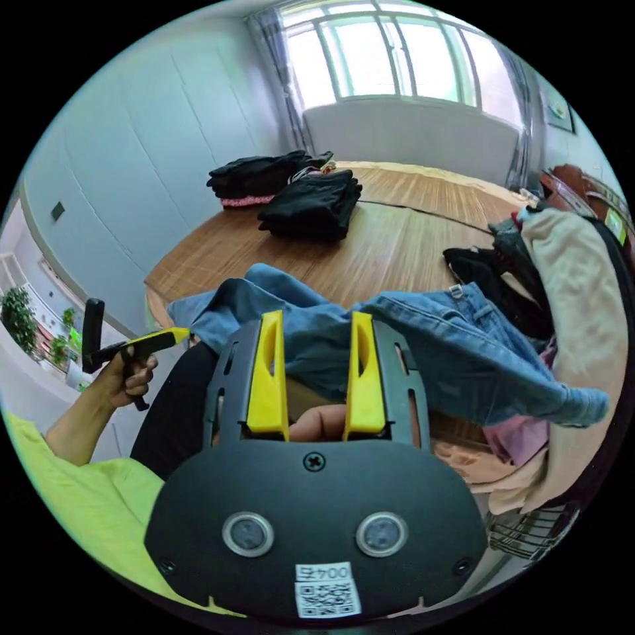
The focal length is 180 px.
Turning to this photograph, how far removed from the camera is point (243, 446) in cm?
4.8

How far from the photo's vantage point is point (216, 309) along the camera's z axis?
0.45 meters

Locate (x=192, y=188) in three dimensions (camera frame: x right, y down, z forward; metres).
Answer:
(-1.233, -1.324, 1.264)

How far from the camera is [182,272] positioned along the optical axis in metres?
0.73

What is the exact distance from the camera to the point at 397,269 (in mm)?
504

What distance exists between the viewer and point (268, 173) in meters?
0.77

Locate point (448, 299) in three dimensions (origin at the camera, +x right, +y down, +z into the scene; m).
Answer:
(0.325, -0.061, 0.401)

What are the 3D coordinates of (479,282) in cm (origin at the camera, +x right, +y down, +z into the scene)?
(46.0, -12.1, 40.5)

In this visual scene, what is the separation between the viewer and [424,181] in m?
0.90

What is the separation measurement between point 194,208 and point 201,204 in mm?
89

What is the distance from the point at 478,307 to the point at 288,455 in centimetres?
51.3

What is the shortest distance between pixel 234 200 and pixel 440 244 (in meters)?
1.18

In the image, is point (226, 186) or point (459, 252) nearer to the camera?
point (459, 252)

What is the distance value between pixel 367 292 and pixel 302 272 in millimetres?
208

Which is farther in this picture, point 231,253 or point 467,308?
point 231,253

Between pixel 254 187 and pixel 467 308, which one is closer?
pixel 467 308

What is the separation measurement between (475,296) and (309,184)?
77.2 centimetres

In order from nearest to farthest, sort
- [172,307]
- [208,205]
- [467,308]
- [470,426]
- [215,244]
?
[470,426]
[467,308]
[172,307]
[215,244]
[208,205]

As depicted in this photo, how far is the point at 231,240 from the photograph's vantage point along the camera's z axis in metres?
0.78

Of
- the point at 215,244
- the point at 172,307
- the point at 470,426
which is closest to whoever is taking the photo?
the point at 470,426

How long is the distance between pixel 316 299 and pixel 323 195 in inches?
18.30

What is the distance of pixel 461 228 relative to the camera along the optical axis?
1.894ft

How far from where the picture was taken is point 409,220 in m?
0.64
